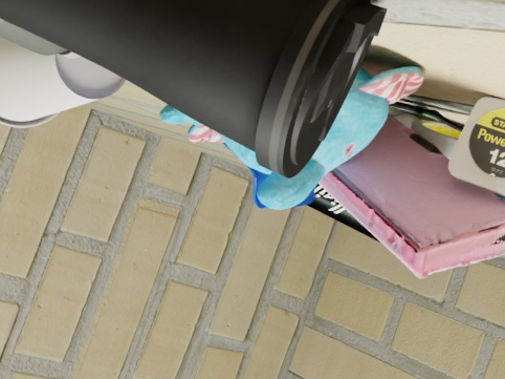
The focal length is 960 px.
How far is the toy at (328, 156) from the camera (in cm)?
64.9
